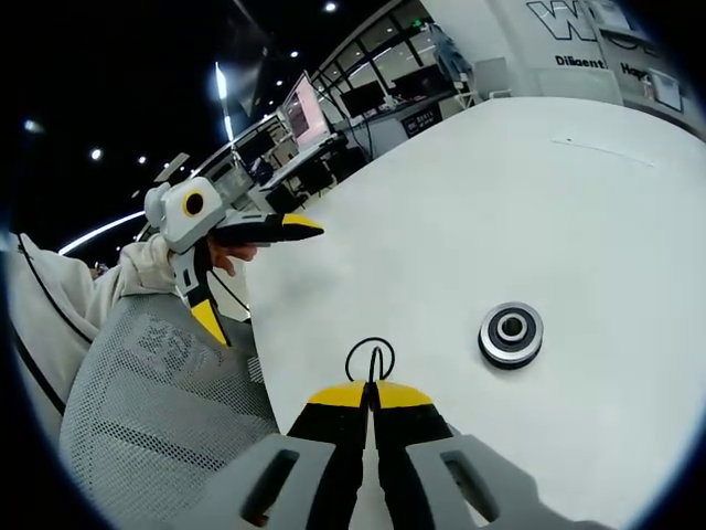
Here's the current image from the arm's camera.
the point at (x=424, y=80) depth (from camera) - 70.2 in
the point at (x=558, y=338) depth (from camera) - 4.3 in
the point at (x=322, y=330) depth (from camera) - 8.9 in
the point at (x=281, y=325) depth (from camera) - 10.5 in
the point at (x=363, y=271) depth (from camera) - 10.4 in
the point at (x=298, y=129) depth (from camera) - 29.8 in
